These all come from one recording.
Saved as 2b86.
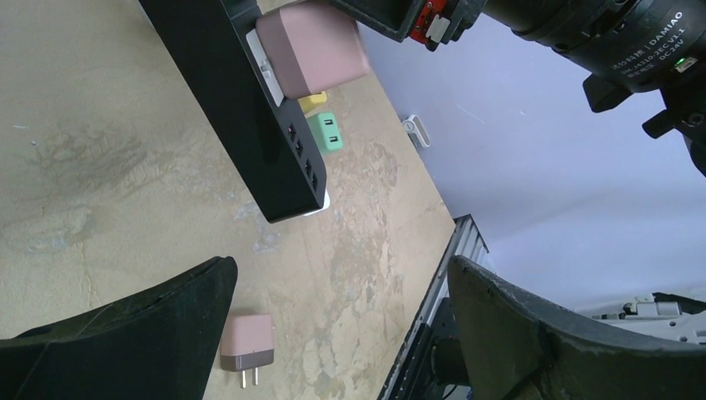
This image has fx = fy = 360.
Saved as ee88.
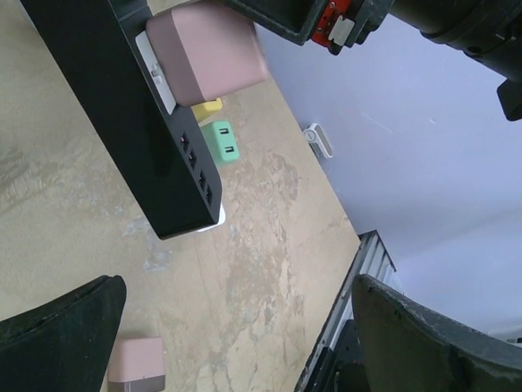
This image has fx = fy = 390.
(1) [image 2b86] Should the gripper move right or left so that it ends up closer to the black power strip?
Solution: Left
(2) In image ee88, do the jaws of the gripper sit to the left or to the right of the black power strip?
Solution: Right
